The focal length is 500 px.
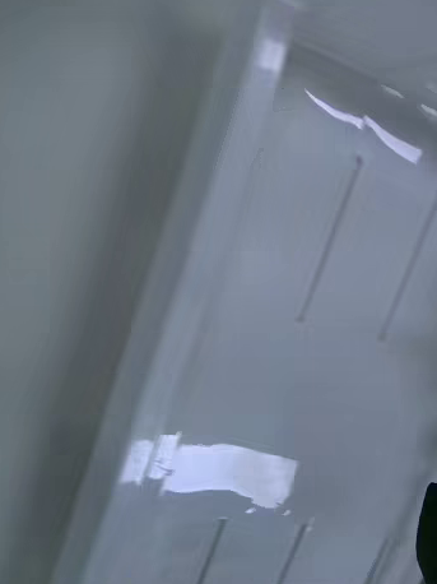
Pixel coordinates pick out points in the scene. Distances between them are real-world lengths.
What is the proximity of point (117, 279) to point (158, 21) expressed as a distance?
9.6 centimetres

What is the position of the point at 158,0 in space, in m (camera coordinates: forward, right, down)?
(0.166, -0.021, -0.102)

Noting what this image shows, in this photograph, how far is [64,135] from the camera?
0.560 feet

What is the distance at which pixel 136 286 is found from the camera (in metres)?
0.199

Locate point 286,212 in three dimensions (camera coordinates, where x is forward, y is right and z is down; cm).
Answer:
(21.0, 2.8, -3.4)

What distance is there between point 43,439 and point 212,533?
101 millimetres

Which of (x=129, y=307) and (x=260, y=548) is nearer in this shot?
(x=129, y=307)

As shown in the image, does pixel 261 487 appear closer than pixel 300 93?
No

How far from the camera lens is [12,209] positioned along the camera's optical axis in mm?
173

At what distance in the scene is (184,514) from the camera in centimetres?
24.4

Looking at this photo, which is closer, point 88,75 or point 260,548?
point 88,75

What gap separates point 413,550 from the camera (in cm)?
30.9

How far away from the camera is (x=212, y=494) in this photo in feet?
0.806

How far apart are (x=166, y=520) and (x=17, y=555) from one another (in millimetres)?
67

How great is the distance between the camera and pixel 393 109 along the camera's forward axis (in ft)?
0.695

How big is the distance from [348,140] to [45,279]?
5.34 inches

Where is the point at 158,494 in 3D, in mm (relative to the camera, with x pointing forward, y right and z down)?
(235, -28, 92)

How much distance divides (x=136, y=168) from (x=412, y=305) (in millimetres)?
150

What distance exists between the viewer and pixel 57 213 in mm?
179

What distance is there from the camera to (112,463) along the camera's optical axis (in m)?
0.222

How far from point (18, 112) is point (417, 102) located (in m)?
0.164
